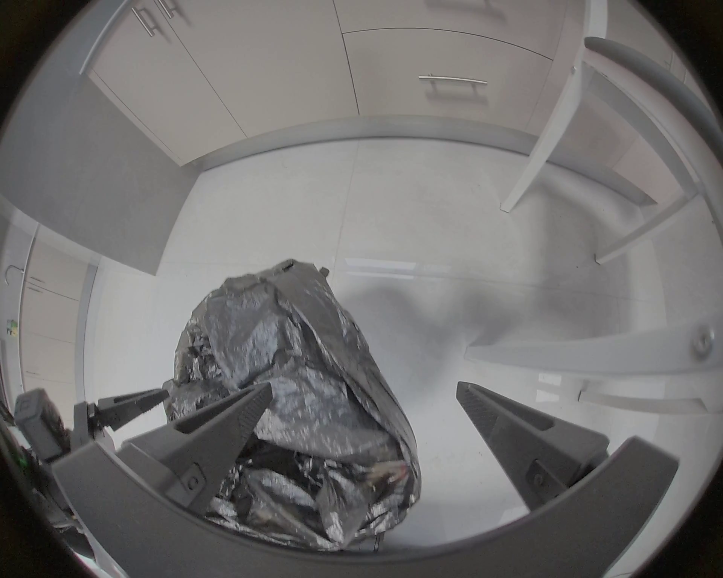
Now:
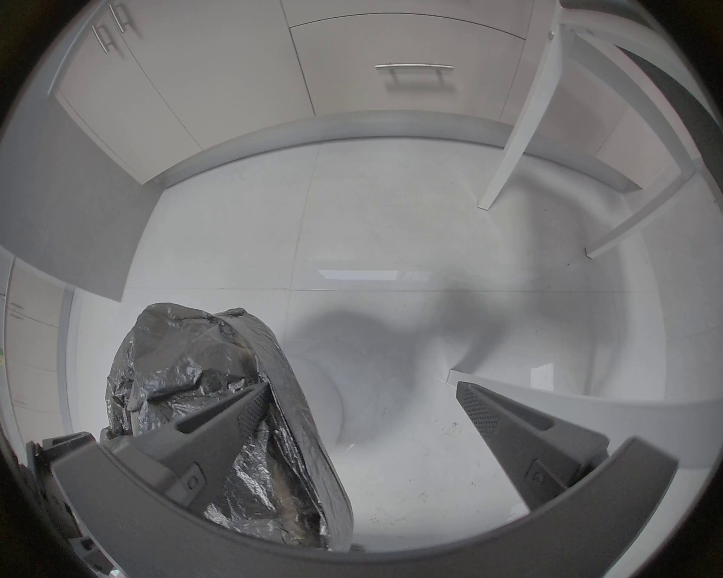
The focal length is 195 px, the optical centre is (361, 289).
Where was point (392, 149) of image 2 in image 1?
[426, 150]
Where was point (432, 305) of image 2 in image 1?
[456, 293]
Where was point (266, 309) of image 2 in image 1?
hidden
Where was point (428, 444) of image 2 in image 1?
[444, 415]
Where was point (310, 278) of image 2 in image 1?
[351, 262]
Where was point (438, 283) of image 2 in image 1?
[462, 275]
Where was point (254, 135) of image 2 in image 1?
[297, 128]
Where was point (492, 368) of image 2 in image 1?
[503, 353]
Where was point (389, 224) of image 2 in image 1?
[422, 219]
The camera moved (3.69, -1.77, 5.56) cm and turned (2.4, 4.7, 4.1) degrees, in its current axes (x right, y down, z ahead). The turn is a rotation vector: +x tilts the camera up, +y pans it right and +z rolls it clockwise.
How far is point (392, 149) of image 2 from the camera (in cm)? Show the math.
Match in image 1: (426, 150)
Lens distortion: too large to triangulate
Estimated depth ~ 45.6 cm
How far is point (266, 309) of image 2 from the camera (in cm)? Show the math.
Match in image 1: hidden, so can't triangulate
Estimated depth ~ 35.9 cm
